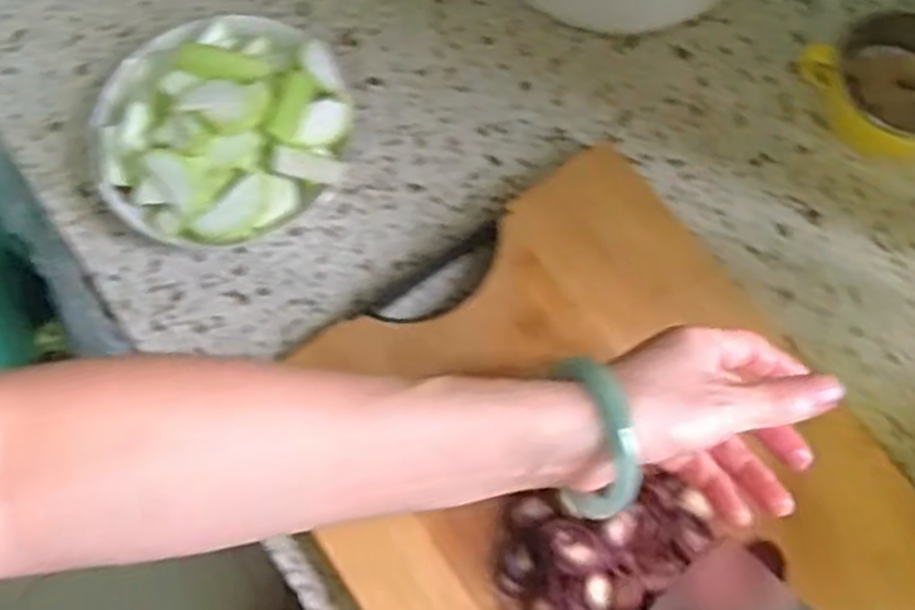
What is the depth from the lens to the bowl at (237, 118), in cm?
59.3
